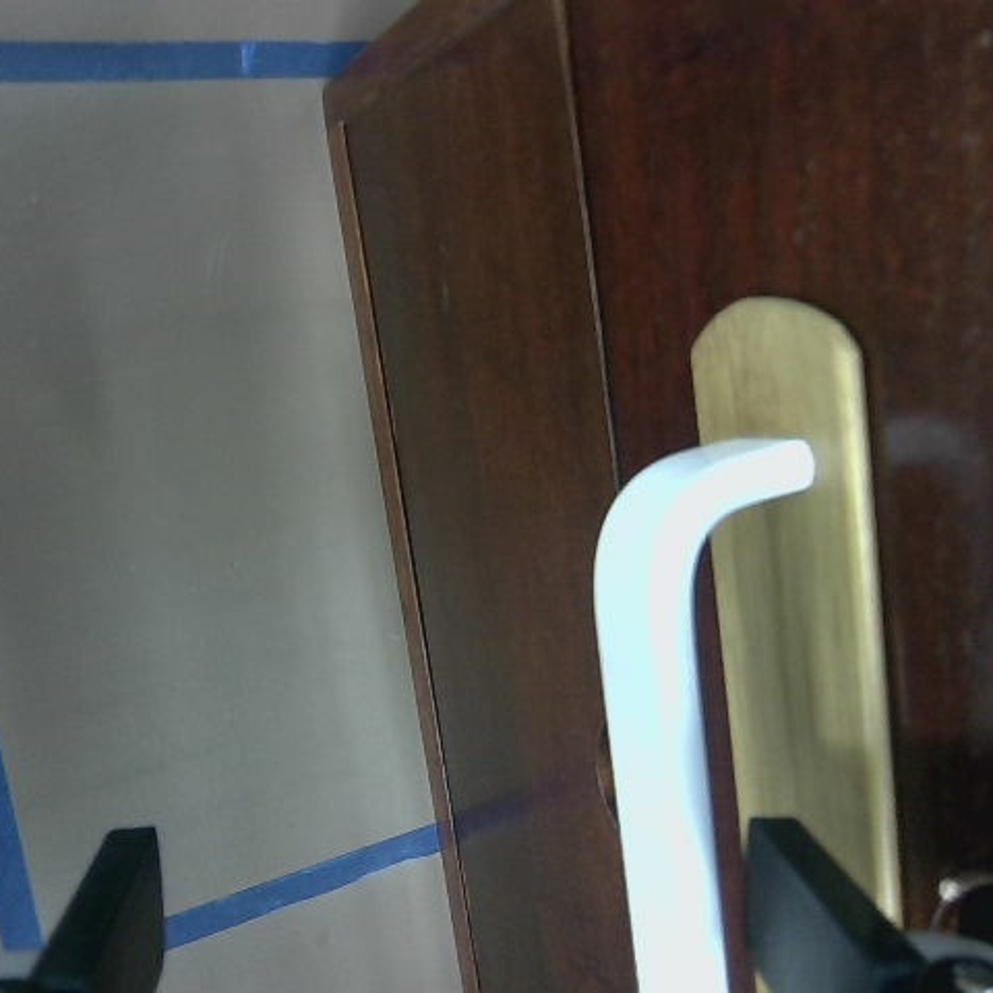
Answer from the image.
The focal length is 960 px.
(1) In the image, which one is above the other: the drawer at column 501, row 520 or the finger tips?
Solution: The drawer at column 501, row 520.
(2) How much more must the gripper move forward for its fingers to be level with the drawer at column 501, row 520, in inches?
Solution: 2.9 in.
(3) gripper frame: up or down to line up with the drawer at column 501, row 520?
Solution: Up.
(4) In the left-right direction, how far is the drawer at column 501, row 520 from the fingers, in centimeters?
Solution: Right: 1.8 cm.
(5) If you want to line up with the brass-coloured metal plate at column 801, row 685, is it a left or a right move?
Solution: Right.
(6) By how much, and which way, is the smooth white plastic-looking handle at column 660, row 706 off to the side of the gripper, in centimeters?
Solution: Right: 2.8 cm.
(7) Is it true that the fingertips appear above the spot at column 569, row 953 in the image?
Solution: Yes.
